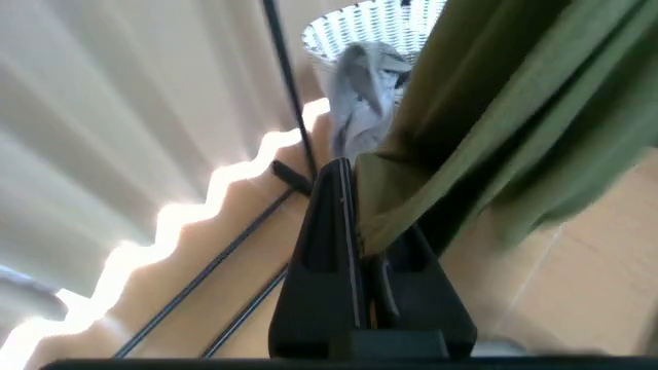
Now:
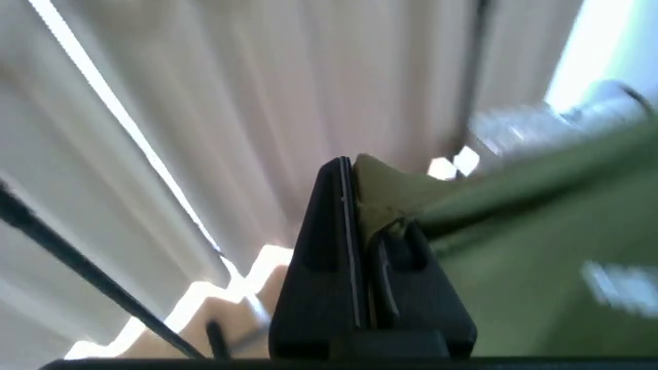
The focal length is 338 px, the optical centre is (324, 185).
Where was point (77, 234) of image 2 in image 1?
out of view
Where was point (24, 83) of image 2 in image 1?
out of view
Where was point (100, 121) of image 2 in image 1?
out of view
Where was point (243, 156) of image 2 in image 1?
out of view
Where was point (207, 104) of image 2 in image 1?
out of view
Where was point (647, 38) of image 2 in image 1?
out of view
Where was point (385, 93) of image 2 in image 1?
[173, 16]
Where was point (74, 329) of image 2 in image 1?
out of view
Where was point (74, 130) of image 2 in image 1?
out of view
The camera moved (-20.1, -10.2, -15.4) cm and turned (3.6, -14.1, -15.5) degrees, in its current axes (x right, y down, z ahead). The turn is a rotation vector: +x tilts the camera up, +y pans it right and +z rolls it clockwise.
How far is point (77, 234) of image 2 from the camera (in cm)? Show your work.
Match in image 1: out of view, so can't triangulate
Depth ≈ 79.7 cm
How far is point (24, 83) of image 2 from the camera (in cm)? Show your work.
Match in image 1: out of view, so can't triangulate
Depth ≈ 58.3 cm
